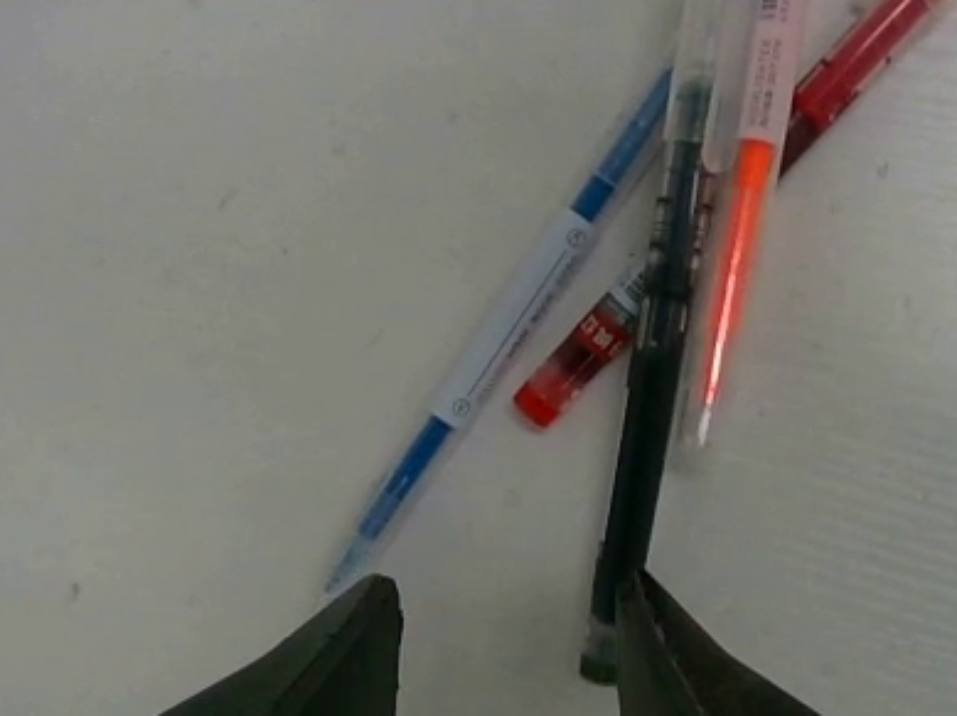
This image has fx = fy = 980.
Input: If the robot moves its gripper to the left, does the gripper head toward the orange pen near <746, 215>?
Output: nope
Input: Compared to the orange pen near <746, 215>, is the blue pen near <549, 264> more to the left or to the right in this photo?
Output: left
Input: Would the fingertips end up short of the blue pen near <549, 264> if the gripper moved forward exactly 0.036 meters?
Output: yep
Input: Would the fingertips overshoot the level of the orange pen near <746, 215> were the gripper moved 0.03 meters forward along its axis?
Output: nope
